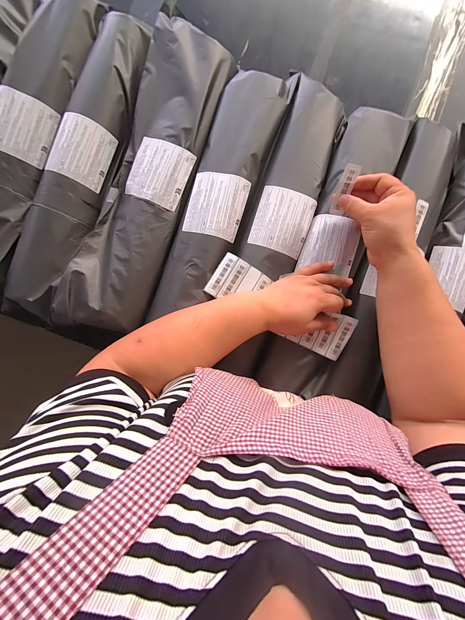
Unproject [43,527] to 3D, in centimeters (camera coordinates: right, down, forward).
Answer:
(-10.9, 12.5, 14.6)

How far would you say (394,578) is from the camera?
155 mm

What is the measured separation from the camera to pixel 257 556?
15.4 centimetres

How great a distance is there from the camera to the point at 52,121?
1.397 feet

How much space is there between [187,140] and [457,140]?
1.467ft

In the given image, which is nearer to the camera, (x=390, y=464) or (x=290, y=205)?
(x=390, y=464)

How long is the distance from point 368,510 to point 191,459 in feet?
0.455

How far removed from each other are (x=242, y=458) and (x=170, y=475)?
0.196ft

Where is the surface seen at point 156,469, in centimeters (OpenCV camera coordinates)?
(-5.5, 11.6, 18.4)

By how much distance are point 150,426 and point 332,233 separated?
0.367m

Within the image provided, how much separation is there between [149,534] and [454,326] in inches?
14.29

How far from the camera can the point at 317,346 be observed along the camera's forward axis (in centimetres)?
39.5

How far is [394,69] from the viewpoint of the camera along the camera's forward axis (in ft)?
1.610

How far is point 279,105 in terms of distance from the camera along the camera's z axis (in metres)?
0.404

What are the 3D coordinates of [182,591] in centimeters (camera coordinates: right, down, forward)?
(-2.7, 15.2, 13.7)

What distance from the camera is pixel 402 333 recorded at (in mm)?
322

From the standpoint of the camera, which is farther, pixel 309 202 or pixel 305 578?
pixel 309 202

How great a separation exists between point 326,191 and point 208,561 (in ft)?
1.524

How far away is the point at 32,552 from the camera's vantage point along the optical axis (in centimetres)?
13.6

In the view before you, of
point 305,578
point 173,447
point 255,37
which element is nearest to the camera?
point 305,578

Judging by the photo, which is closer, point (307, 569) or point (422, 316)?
point (307, 569)

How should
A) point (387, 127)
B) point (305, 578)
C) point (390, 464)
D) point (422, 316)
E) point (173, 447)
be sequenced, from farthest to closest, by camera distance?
1. point (387, 127)
2. point (422, 316)
3. point (390, 464)
4. point (173, 447)
5. point (305, 578)

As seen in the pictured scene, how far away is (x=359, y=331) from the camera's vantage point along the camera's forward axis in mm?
404
